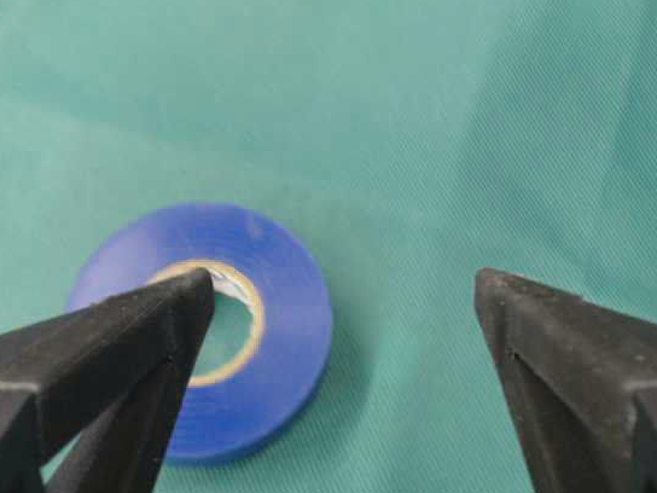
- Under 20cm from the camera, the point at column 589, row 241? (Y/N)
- N.
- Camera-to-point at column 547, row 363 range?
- Somewhere near 11.0cm.
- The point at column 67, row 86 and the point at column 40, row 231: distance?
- Best guess: 5.4cm.
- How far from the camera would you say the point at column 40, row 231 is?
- 24.5cm, roughly.
